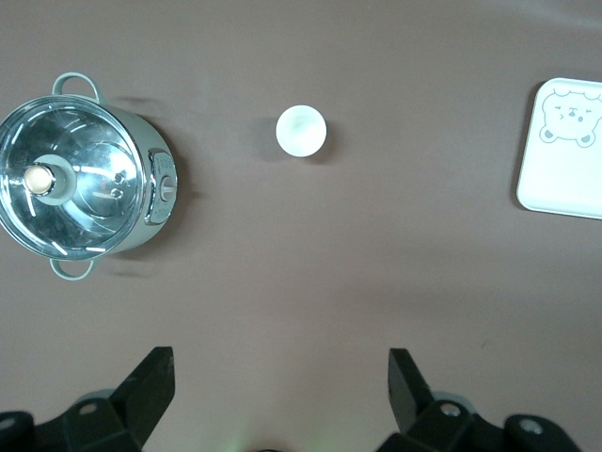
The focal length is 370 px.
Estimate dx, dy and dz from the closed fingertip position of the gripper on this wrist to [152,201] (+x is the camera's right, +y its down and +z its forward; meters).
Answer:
(-0.219, -0.105, 0.387)

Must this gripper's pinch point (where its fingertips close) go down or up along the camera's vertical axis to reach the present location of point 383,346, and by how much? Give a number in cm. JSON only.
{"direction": "down", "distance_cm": 15.3}

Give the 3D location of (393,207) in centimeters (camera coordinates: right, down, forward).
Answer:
(15.9, -4.0, 64.7)

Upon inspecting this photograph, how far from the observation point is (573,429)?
0.680 m

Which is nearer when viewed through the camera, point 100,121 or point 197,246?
point 100,121

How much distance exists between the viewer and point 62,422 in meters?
0.101

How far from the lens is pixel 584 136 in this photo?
0.614 metres

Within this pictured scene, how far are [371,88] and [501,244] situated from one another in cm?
35.9

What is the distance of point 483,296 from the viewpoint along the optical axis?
0.658 metres

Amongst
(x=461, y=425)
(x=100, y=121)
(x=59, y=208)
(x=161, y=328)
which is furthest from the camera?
(x=161, y=328)

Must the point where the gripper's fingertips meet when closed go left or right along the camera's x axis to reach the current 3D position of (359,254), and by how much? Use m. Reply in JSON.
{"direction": "right", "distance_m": 0.111}

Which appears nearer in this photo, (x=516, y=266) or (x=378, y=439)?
(x=516, y=266)

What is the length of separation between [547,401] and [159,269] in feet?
2.516

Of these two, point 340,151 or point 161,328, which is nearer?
point 340,151

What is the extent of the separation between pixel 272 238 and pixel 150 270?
0.240 metres

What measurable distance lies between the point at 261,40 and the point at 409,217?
1.312 feet

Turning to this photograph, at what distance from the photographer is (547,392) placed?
2.209 ft

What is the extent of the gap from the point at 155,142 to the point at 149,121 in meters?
0.095

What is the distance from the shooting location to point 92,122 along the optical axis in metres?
0.554

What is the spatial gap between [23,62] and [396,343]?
84.2 cm

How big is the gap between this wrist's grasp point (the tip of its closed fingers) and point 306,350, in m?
0.547

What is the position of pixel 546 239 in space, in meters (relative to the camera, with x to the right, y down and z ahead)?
(0.430, 0.017, 0.641)

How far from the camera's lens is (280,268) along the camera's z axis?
669 millimetres

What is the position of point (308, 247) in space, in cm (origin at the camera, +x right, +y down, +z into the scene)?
(0.9, 3.1, 66.2)

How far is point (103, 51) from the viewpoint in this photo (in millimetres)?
636

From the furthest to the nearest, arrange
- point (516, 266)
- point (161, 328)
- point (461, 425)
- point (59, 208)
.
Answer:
point (161, 328) > point (516, 266) > point (59, 208) > point (461, 425)

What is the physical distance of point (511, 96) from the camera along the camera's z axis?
61.5cm
